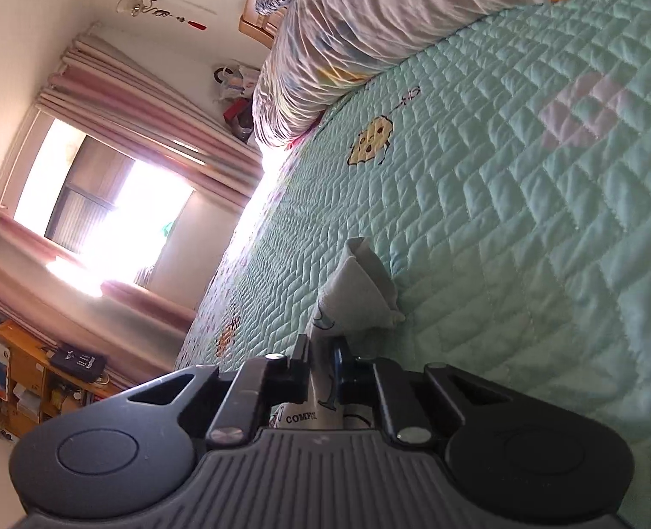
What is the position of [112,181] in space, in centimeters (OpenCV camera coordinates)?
(-199.9, -78.9, 245.0)

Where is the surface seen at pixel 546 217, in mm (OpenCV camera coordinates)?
(73, -16, 86)

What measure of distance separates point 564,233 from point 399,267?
0.084m

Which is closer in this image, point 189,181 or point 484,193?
point 484,193

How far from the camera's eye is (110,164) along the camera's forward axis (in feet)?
7.906

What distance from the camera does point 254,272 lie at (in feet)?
1.598

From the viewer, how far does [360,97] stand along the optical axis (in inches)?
16.40

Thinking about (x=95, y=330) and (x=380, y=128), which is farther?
(x=95, y=330)

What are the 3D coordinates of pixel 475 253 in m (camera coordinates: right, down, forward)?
(0.056, -0.004, 0.111)

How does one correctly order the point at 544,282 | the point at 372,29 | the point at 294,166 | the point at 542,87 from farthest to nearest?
the point at 294,166
the point at 372,29
the point at 542,87
the point at 544,282

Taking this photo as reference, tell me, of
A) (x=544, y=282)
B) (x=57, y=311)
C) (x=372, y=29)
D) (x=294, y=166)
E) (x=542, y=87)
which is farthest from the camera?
(x=57, y=311)

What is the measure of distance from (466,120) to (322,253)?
0.149 metres

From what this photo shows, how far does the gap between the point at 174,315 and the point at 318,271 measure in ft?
7.036

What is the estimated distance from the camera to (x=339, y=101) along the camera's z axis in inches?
19.86

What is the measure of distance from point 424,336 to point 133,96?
2476 mm

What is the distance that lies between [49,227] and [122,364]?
5.499 ft

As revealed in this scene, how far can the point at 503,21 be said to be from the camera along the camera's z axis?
0.150m

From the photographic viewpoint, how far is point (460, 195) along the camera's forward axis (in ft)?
0.439

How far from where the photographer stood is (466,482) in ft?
0.136

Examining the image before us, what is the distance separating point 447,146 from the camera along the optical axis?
0.157 metres

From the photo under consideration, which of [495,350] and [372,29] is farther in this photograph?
[372,29]

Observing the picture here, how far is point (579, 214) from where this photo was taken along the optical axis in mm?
74

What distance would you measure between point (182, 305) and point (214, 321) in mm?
1711
